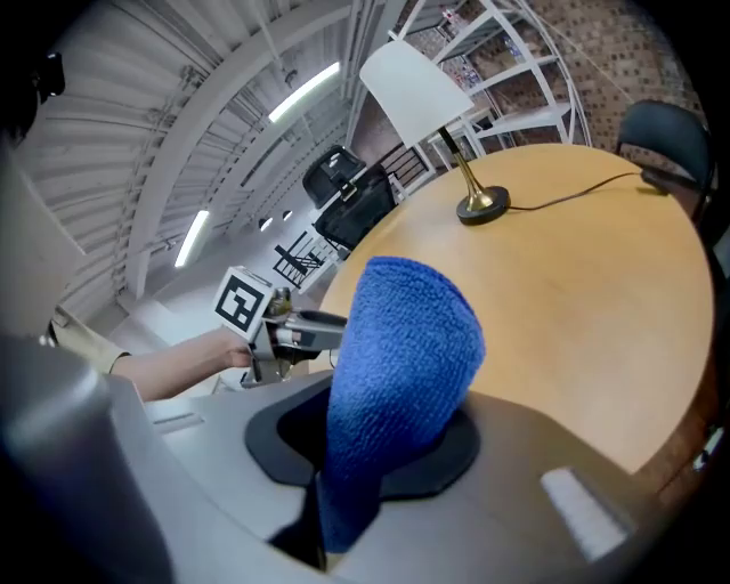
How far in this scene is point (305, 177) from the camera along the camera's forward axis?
717 mm

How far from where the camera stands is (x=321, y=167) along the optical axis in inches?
27.81

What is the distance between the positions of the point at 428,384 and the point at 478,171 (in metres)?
0.693

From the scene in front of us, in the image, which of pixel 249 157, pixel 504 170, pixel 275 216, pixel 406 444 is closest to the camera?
pixel 406 444

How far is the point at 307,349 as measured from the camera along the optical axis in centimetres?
20.2

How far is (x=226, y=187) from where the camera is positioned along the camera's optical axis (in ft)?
8.308

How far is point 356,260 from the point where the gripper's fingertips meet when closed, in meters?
0.623

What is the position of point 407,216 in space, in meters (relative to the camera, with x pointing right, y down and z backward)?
(0.161, -0.274, -0.630)

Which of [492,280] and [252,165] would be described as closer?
[492,280]

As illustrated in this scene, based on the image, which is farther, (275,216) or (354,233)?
(275,216)

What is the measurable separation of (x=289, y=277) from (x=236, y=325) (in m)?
4.269

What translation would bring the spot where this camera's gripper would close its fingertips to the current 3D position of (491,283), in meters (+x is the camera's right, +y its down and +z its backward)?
(0.196, -0.058, -0.121)

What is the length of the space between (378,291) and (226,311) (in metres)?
0.193

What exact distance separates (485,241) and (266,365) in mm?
414

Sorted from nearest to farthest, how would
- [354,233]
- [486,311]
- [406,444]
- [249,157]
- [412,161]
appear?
[406,444]
[486,311]
[354,233]
[249,157]
[412,161]

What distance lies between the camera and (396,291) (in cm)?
6.9

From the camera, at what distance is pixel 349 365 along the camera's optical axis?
0.069 meters

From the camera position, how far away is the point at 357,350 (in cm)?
6.9

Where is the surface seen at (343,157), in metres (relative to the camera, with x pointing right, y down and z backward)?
(-0.111, -0.639, -0.733)

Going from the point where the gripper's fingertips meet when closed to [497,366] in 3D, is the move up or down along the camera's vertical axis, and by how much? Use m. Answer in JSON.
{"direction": "down", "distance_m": 0.038}

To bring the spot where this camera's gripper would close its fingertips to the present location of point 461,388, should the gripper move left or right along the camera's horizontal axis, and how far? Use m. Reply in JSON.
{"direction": "right", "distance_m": 0.045}

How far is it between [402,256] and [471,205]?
217mm

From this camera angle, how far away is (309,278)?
401.0 cm

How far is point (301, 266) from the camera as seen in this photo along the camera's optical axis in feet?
13.531

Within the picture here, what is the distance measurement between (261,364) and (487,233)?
44.0 centimetres

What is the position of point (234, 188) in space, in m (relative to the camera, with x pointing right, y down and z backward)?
(-2.606, -1.938, -2.634)

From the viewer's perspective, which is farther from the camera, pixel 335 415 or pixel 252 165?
pixel 252 165
